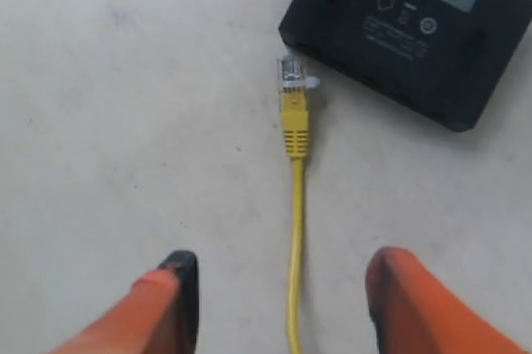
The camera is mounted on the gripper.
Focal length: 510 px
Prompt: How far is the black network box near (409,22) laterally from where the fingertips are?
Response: right by 4.5 cm

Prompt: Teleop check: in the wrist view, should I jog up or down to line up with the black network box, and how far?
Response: up by 5.0 cm

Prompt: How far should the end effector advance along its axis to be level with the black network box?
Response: ~9.3 cm

